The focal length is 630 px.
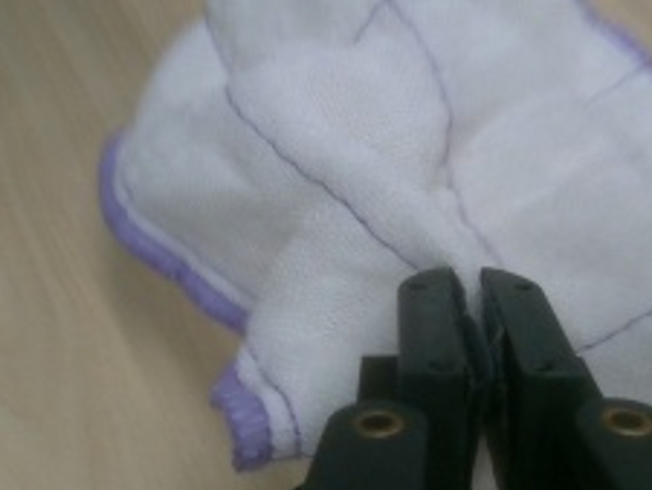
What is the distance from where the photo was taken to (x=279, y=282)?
0.116 metres

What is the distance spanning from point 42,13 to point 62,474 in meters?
0.178

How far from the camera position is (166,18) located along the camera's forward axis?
0.253 m

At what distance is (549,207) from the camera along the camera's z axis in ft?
0.572

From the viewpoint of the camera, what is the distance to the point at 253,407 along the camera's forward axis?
0.101 metres

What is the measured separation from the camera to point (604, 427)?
2.50 inches

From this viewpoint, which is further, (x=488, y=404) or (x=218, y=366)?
(x=218, y=366)

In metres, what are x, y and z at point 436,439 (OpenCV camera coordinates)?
(0.013, 0.023, 0.073)

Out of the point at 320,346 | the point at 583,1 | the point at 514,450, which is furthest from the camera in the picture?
the point at 583,1

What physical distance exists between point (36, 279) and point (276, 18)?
102 millimetres

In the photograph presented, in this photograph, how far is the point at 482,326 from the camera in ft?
0.315

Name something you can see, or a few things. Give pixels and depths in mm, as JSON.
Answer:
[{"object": "cloth", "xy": [488, 149], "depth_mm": 184}]

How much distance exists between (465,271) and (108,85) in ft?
0.557

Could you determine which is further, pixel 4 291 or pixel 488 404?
pixel 4 291

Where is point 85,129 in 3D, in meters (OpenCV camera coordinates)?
(-0.079, -0.039, 0.225)

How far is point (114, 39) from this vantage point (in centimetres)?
24.8

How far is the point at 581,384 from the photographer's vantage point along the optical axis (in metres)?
0.071

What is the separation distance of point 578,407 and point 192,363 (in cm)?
12.6
